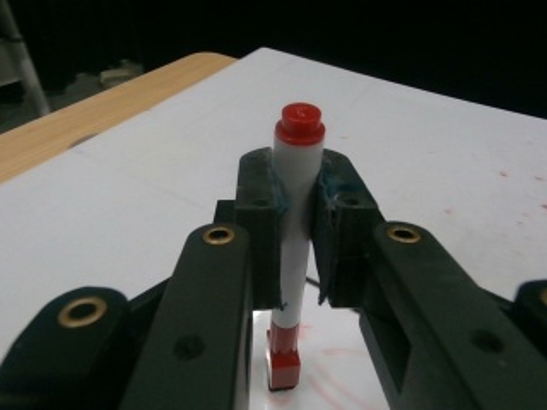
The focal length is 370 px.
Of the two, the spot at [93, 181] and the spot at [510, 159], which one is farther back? spot at [510, 159]
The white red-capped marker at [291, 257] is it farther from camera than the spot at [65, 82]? No
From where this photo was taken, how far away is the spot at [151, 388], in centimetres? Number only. 4.5
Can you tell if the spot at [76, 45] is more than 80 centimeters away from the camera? Yes
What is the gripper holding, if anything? The gripper is holding a white and red marker upright.
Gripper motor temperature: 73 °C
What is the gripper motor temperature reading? The gripper motor temperature reading is 73 °C.
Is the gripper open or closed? The gripper is closed, with its fingers pressed against something between them.
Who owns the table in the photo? I can't tell from the photo who owns the table.
